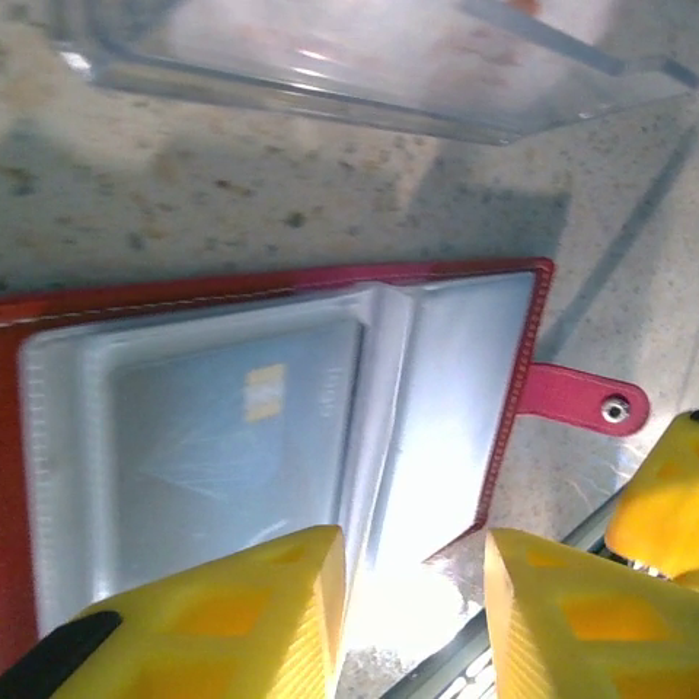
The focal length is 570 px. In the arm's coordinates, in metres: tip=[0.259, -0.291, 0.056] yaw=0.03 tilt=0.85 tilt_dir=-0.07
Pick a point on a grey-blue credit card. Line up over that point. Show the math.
Grey-blue credit card: pixel (211, 437)
Where the gripper would land: (276, 454)
Gap right in the picture ~ -0.012 m
Gap up in the picture ~ 0.011 m
Picture right, in the arm's axes = (cos(yaw), sin(yaw)) = (cos(0.03), sin(0.03)) = (1.000, 0.030)
Picture up, in the arm's axes = (-sin(yaw), cos(yaw)) = (-0.030, 1.000)
Move = gap right * picture right + gap up * picture up = -0.012 * (1.000, 0.030) + 0.011 * (-0.030, 1.000) = (-0.012, 0.011) m
Goal = tip + move = (0.259, -0.291) + (-0.012, 0.011) = (0.247, -0.280) m
Distance to move = sqrt((-0.012)**2 + 0.011**2) = 0.016 m
Already lined up (within 0.02 m)? 0.016 < 0.02, so yes
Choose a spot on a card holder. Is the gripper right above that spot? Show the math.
Card holder: pixel (0, 366)
Where the gripper would land: (276, 454)
Gap right in the picture ~ -0.037 m
Gap up in the picture ~ 0.037 m
Picture right, in the arm's axes = (cos(yaw), sin(yaw)) = (cos(0.03), sin(0.03)) = (1.000, 0.030)
Picture up, in the arm's axes = (-sin(yaw), cos(yaw)) = (-0.030, 1.000)
Move = gap right * picture right + gap up * picture up = -0.037 * (1.000, 0.030) + 0.037 * (-0.030, 1.000) = (-0.038, 0.036) m
Goal = tip + move = (0.259, -0.291) + (-0.038, 0.036) = (0.221, -0.255) m
Distance to move = sqrt((-0.038)**2 + 0.036**2) = 0.052 m
Lined up (within 0.02 m)? 0.052 >= 0.02, so no
